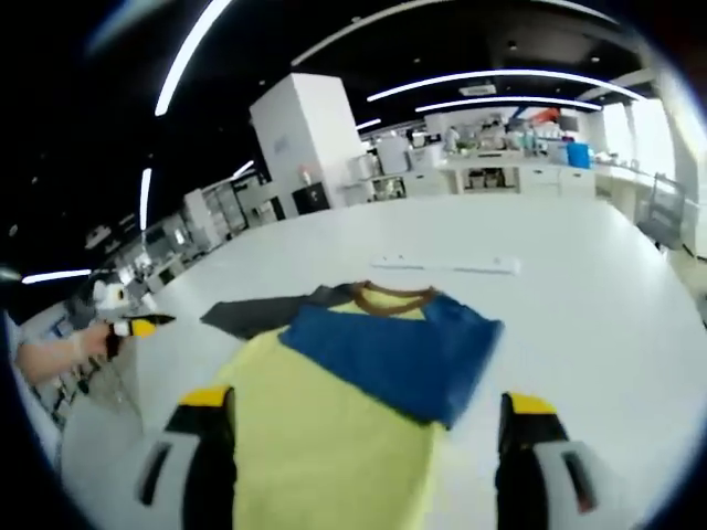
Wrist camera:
### In the actual world, pixel 278,244 is how far from pixel 319,109?
A: 512 centimeters B: 995 centimeters C: 1933 centimeters D: 263 centimeters
D: 263 centimeters

### In the actual world, pixel 530,178 is how far from pixel 343,470?
A: 159 centimeters B: 233 centimeters
B: 233 centimeters

### In the actual world, pixel 234,306 is how far from pixel 350,222?
A: 29 centimeters B: 52 centimeters
B: 52 centimeters

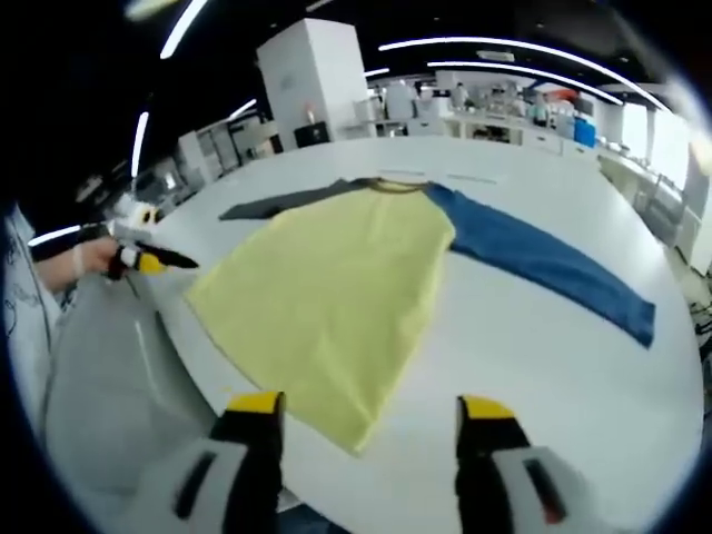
### In the actual world, pixel 205,429 is how far from pixel 374,306?
A: 21 centimeters B: 35 centimeters
A: 21 centimeters

### In the actual world, pixel 260,188 is how far from pixel 395,158?
A: 142 centimeters B: 46 centimeters C: 81 centimeters
B: 46 centimeters

### In the actual world, pixel 323,297 is how far from pixel 357,208?
A: 13 centimeters B: 20 centimeters C: 29 centimeters D: 42 centimeters
B: 20 centimeters

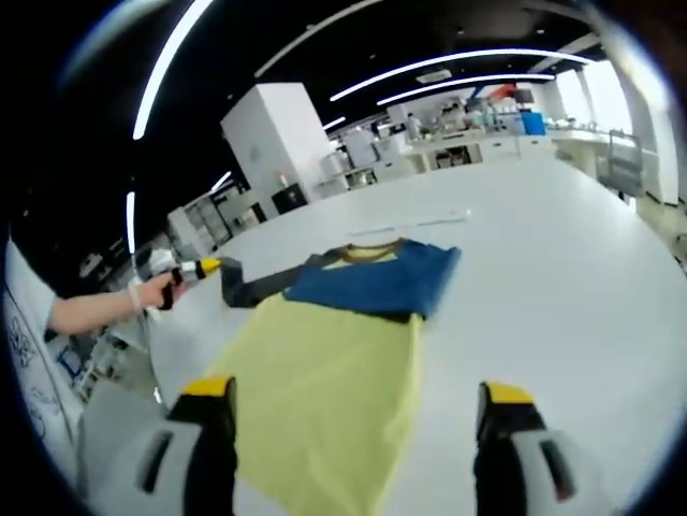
### In the actual world, pixel 364,428 is how far from pixel 229,255?
A: 122 centimeters B: 79 centimeters C: 187 centimeters
A: 122 centimeters

### In the actual world, pixel 324,140 is how far from pixel 290,364?
A: 197 centimeters B: 363 centimeters C: 669 centimeters
B: 363 centimeters

### In the actual world, pixel 192,307 is how far from pixel 239,290?
A: 33 centimeters B: 47 centimeters C: 68 centimeters
A: 33 centimeters

